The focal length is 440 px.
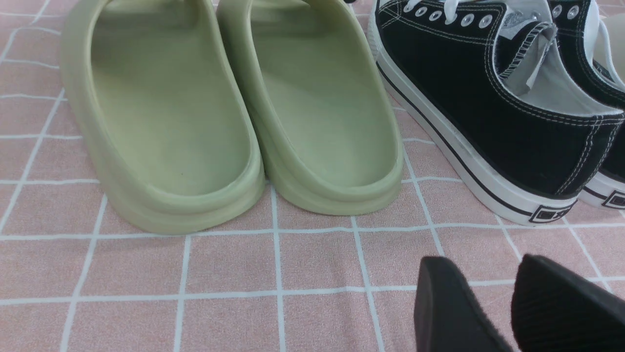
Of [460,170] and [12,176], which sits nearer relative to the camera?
[12,176]

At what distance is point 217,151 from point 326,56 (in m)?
0.138

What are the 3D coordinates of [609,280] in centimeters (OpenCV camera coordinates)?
(17.4, 5.9, 26.2)

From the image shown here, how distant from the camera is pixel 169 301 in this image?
0.710 ft

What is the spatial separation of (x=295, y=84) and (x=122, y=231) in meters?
0.162

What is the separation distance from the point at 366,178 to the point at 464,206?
71 mm

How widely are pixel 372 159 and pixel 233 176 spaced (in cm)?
8.9

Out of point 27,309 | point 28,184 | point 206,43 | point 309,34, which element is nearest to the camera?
point 27,309

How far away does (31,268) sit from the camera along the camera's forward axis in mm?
219

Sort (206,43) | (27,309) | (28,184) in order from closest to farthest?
(27,309)
(28,184)
(206,43)

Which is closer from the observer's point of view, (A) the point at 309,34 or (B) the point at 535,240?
(B) the point at 535,240

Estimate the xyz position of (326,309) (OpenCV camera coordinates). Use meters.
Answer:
(0.006, 0.065, 0.224)

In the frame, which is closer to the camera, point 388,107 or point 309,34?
point 388,107

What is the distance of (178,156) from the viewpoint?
0.858 feet

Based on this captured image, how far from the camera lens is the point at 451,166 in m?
0.314

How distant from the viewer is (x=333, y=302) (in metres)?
0.228

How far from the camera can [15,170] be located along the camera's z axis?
0.854 feet

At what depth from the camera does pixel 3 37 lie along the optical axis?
348 mm

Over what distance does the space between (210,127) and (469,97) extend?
170 millimetres

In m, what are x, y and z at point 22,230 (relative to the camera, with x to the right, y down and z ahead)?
(-0.154, 0.026, 0.234)

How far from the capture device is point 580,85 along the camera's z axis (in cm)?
26.4

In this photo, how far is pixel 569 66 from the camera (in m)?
0.269

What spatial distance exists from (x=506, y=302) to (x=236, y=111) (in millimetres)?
189
